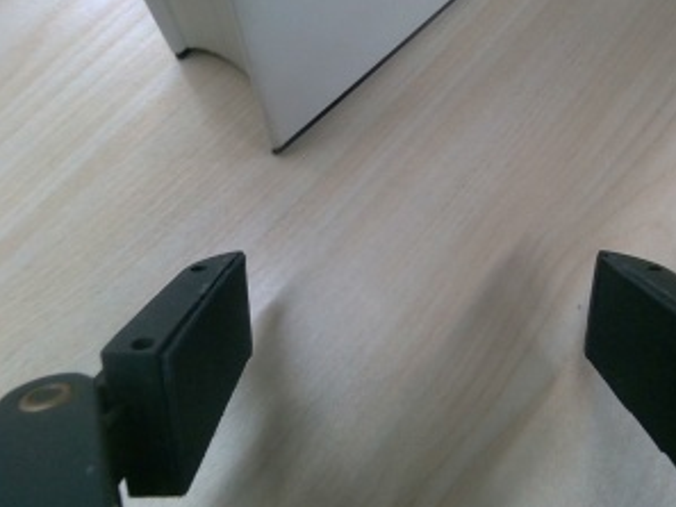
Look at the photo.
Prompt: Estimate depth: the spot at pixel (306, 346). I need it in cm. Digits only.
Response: 11.4

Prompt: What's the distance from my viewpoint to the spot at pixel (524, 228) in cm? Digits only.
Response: 12.1

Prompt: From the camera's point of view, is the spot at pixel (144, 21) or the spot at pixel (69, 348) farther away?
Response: spot at pixel (144, 21)

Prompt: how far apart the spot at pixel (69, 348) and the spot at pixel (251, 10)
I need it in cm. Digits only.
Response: 8.5

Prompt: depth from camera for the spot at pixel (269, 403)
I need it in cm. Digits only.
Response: 11.0

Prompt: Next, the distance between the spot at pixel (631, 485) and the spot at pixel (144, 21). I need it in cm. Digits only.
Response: 17.5

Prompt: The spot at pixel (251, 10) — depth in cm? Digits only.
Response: 10.4

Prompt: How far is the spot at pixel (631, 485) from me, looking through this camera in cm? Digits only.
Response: 10.0

